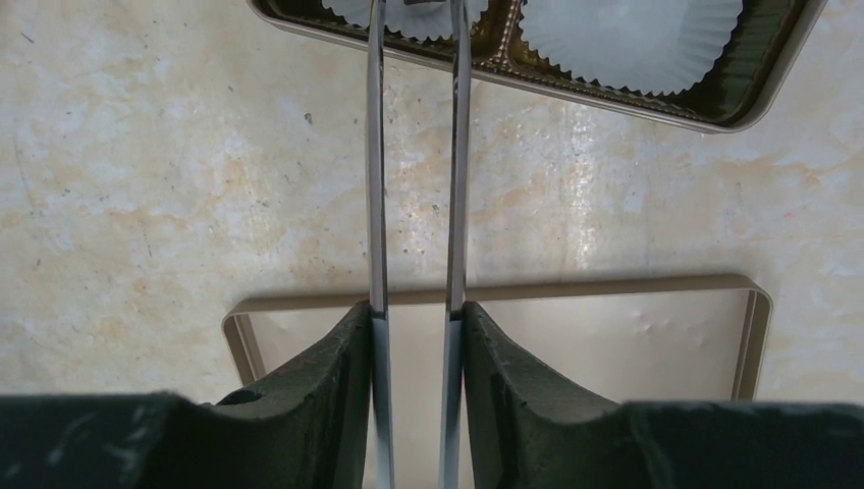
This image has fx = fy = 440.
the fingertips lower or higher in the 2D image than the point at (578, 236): lower
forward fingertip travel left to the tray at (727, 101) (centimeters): 7.5
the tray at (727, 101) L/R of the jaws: right
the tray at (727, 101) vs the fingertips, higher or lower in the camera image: higher
